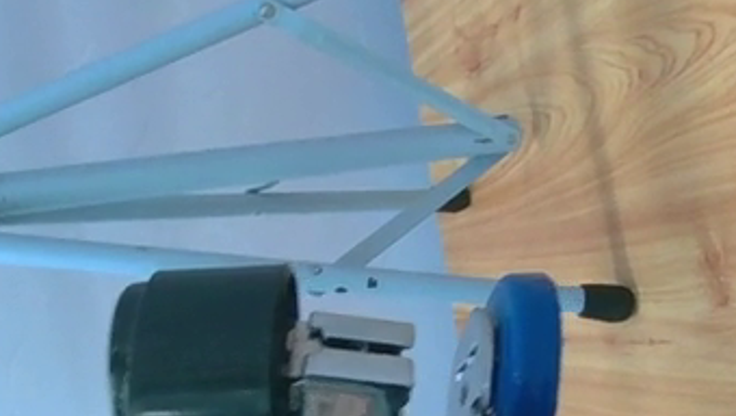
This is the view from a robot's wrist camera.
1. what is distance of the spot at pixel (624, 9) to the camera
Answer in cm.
roughly 43.2 centimeters
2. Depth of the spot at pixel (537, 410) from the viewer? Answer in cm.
roughly 14.0 centimeters
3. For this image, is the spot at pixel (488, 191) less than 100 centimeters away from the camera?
yep
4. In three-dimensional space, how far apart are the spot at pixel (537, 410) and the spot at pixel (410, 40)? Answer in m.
roughly 0.583 meters
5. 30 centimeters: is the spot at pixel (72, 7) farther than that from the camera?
yep
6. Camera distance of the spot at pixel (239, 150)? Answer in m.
roughly 0.475 meters
